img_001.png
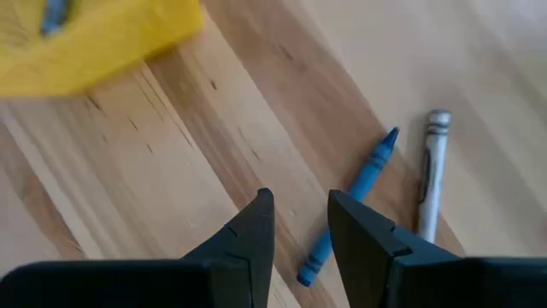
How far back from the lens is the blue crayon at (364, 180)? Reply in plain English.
Estimated at 14.2 cm.

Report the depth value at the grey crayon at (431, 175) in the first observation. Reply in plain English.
Somewhere near 13.8 cm.

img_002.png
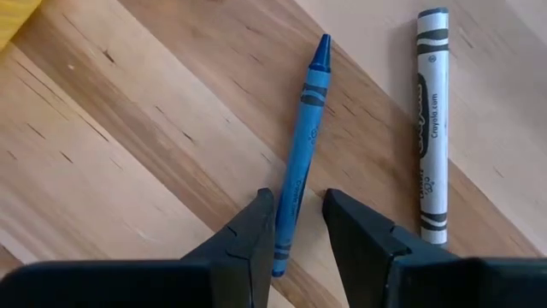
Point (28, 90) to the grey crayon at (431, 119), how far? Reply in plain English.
Just about 14.3 cm.

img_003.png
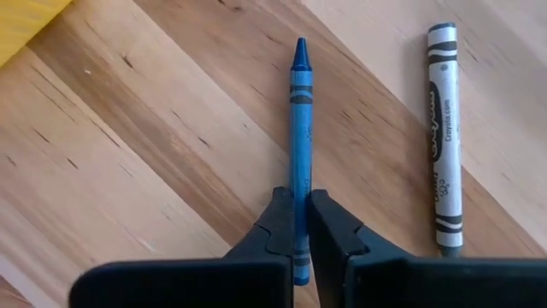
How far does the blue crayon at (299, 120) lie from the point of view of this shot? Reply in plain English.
9.1 cm.

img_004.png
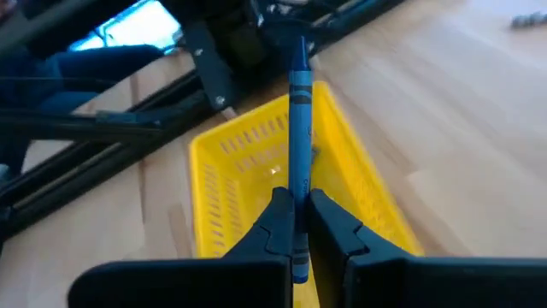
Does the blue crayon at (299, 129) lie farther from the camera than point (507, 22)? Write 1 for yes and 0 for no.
0

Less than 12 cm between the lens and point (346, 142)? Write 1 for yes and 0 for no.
0

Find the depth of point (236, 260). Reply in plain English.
Roughly 3.5 cm.

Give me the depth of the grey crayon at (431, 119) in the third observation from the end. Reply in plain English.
8.4 cm or so.

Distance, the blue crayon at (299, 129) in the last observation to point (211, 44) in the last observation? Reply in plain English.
It comes to 26.8 cm.

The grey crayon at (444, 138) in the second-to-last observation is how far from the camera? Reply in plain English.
About 9.0 cm.

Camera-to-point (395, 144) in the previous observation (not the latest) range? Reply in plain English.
Close to 9.5 cm.

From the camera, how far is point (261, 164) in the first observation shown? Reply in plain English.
About 14.9 cm from the camera.

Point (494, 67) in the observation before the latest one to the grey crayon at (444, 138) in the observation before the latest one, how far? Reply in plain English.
About 2.7 cm, straight-line.

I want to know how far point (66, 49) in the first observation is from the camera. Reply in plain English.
10.8 cm from the camera.

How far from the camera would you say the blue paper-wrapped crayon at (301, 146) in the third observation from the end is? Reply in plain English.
Estimated at 9.1 cm.

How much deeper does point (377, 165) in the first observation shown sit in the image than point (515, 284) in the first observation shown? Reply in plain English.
Depth difference is 10.6 cm.

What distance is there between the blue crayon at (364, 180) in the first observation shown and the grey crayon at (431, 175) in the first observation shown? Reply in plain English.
About 3.3 cm apart.

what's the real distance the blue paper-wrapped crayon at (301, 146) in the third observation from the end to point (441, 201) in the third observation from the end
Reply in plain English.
That's roughly 4.8 cm.

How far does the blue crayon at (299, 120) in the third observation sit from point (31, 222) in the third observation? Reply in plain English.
My estimate is 11.6 cm.

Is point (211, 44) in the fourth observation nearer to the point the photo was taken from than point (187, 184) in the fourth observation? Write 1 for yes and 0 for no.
0

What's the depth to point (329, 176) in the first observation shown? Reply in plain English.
About 14.7 cm.

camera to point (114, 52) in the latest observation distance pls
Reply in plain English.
Point (114, 52) in the latest observation sits about 94.2 cm away.

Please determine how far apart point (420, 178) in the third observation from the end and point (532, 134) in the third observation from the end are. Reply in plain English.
Roughly 3.5 cm in a straight line.

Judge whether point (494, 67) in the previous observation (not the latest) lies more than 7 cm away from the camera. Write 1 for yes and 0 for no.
1

